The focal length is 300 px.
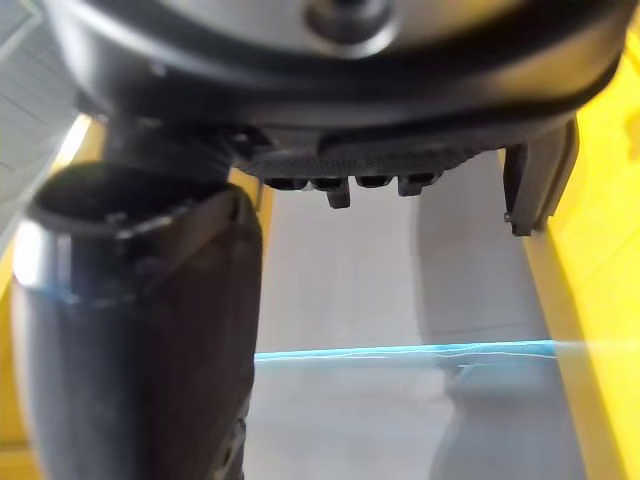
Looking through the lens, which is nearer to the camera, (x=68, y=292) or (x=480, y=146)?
(x=68, y=292)

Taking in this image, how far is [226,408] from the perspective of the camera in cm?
6.9

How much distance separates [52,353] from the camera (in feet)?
0.139

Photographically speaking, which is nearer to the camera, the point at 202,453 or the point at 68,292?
the point at 68,292

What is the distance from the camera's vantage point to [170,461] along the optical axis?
0.180 ft

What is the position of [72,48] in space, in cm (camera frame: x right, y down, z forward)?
(-3.9, -3.1, 4.6)

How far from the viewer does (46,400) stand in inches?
1.72

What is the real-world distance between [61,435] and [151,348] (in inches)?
0.75

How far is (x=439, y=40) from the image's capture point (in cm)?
4.5

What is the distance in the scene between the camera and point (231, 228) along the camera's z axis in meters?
0.062

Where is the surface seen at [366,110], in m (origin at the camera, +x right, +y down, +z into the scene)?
(0.007, -0.024, 0.054)

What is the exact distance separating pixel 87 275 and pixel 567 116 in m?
0.085

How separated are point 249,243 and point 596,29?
0.233ft

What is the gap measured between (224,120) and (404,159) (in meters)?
0.040

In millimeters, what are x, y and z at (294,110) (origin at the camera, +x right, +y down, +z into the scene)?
(-6, -24, 52)

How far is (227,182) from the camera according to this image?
6.1 cm

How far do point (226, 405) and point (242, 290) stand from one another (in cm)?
2.7

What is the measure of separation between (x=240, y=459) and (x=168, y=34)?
9.6cm

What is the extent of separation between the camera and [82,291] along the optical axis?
0.134ft

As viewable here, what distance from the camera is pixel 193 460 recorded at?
6.1cm
